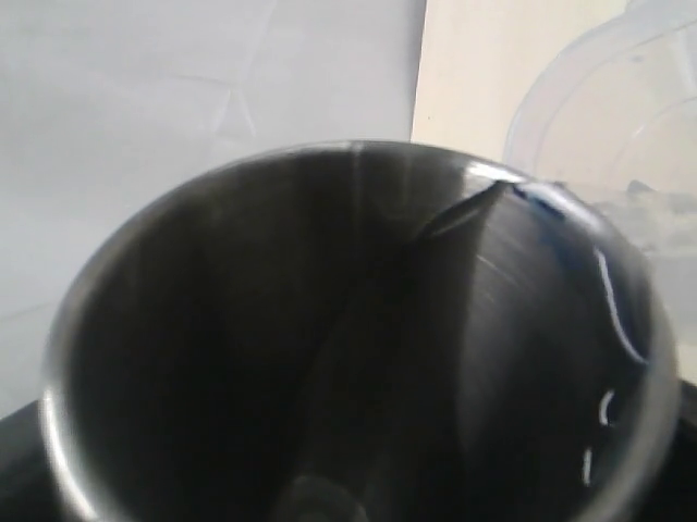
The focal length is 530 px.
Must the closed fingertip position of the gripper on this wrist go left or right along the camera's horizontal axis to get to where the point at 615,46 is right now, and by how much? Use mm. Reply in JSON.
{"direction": "right", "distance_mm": 67}

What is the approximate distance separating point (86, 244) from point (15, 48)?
5.71 inches

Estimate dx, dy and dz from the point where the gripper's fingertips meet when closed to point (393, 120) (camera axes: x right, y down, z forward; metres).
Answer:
(0.044, -0.142, 0.390)

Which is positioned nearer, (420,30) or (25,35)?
(25,35)

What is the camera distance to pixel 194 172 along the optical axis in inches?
16.25

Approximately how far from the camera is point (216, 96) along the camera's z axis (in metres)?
0.432

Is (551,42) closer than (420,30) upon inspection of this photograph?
Yes

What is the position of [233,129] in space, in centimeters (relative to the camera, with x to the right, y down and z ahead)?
(-9.1, -8.6, 43.3)

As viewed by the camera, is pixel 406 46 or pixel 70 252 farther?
pixel 406 46

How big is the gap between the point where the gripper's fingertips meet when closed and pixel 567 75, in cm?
9.7

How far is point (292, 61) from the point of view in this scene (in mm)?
470

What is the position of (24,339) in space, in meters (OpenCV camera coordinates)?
(-0.200, 0.064, 0.337)

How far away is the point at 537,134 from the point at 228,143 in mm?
318

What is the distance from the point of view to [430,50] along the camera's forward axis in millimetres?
517

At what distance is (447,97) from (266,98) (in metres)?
0.158

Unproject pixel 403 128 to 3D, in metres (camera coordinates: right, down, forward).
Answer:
(0.055, -0.103, 0.513)

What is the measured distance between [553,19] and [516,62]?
0.123 feet

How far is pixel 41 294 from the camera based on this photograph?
1.144 ft

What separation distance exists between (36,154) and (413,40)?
0.357m

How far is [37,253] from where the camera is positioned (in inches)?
13.96

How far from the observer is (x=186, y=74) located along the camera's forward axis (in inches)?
16.70

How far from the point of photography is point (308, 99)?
0.470 metres

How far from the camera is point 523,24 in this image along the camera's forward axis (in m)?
0.414

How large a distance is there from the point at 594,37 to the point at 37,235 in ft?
1.146
